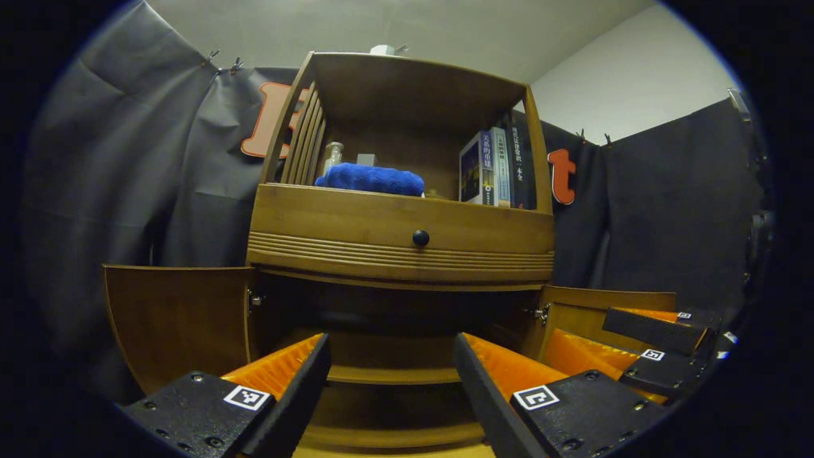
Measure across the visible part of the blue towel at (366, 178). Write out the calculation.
Physical span ≈ 16.9 cm
Edge pixels: (325, 173), (423, 185)
Apparent span = √((423 - 325)² + (185 - 173)²) = 99 px
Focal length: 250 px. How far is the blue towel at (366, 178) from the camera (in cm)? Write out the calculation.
Depth = focal length · physical span / apparent span = 250 · 16.9 / 99 = 42.7 cm
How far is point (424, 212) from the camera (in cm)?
38.0
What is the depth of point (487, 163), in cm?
54.3
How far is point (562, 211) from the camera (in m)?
0.792
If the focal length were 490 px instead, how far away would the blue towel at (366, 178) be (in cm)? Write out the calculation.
Depth = focal length · physical span / apparent span = 490 · 16.9 / 99 = 83.6 cm
